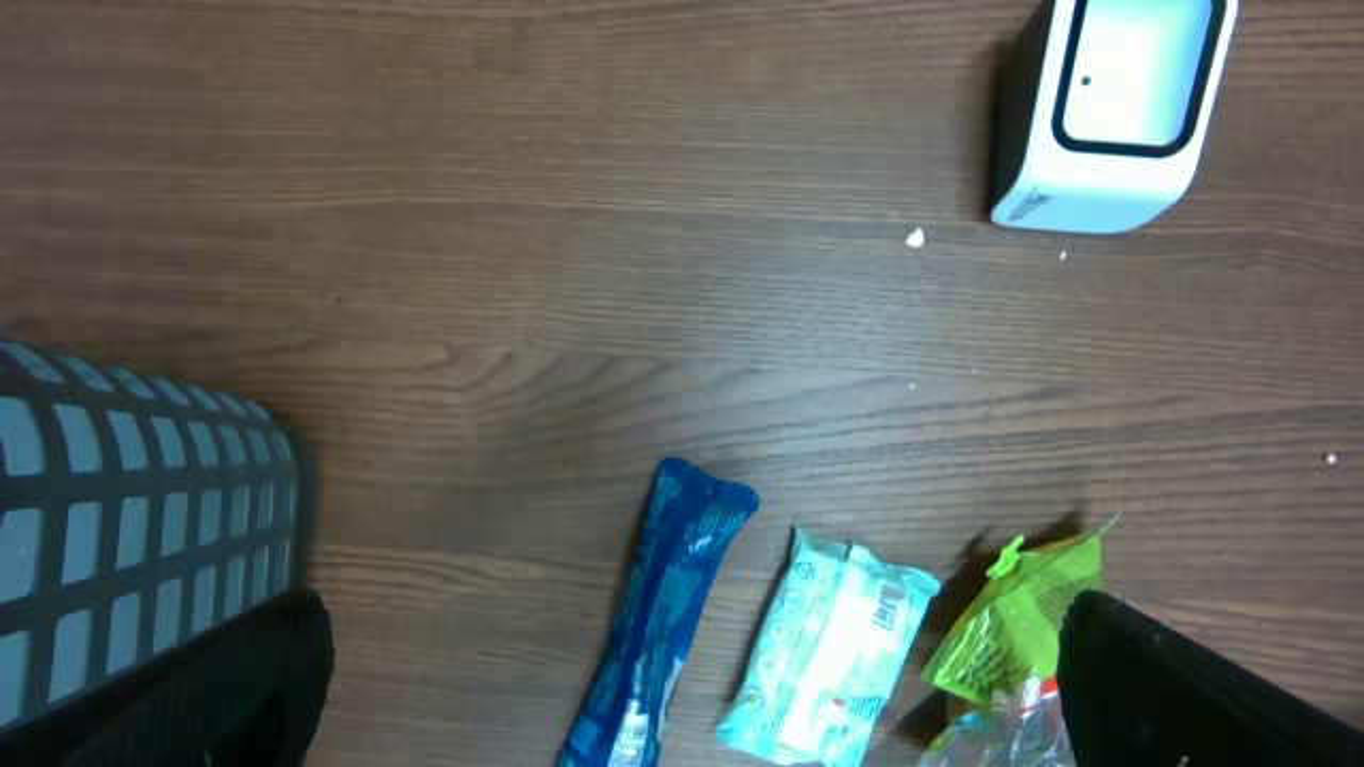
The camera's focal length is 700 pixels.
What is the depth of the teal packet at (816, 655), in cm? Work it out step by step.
Physical span ≈ 7.5 cm
Opposite edges: (760, 633), (893, 685)
Span in pixels = √((893 - 760)² + (685 - 633)²) = 143 px
Depth = focal length · physical span / span in pixels = 700 · 7.5 / 143 = 36.7 cm
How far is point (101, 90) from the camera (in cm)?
43.3
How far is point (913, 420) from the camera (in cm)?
41.0
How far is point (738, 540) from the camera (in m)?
0.41
